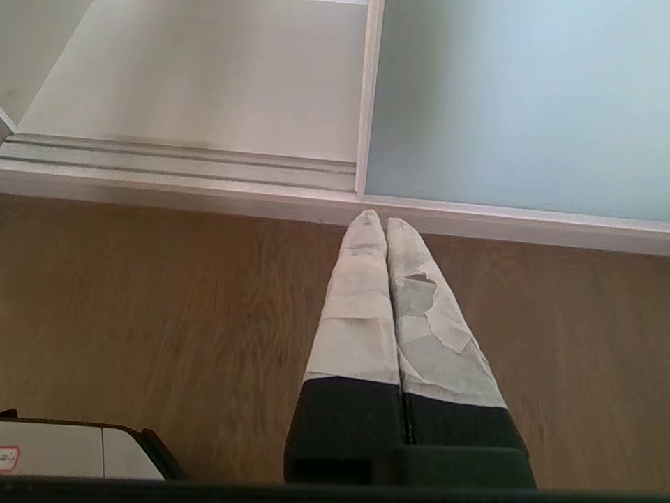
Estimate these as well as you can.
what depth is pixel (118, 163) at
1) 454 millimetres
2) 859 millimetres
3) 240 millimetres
2) 859 millimetres
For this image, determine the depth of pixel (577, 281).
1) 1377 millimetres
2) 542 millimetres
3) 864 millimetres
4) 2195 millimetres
3) 864 millimetres
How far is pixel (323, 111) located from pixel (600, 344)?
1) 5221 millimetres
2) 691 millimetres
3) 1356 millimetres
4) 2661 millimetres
2) 691 millimetres
